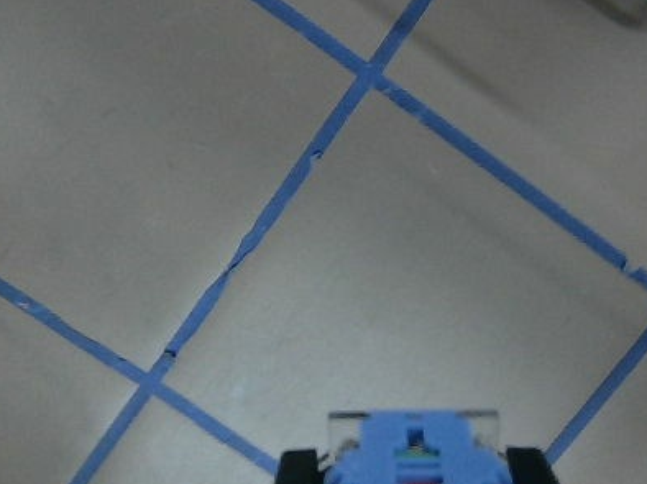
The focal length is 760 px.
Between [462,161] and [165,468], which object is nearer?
[462,161]

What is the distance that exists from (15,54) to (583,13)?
13.28 inches

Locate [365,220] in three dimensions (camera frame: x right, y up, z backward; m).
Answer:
(0.026, 0.013, -0.468)

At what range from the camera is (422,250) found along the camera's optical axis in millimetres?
471

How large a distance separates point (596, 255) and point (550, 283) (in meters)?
0.033

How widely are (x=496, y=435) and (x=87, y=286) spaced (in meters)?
0.357

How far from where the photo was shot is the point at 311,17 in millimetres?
443

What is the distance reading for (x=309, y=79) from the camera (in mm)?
451

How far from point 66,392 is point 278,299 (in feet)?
0.496

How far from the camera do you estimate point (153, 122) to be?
0.461 m

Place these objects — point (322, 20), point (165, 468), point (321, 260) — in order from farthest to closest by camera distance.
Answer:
point (165, 468), point (321, 260), point (322, 20)

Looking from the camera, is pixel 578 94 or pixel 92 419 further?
pixel 92 419

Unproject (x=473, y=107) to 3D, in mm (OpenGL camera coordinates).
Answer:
(90, 81, -450)

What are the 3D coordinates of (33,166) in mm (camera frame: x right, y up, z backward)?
(-176, 46, -470)

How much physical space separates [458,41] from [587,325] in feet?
0.641

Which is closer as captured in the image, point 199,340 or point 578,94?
point 578,94

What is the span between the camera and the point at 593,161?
45.4cm

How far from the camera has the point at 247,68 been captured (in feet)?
1.481

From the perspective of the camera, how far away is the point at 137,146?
464 mm

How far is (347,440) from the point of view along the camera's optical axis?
17.3 centimetres

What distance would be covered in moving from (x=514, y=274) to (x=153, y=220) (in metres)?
0.227

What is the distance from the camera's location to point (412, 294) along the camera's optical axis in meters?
0.477

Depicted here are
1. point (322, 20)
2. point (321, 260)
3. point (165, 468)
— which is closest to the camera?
point (322, 20)
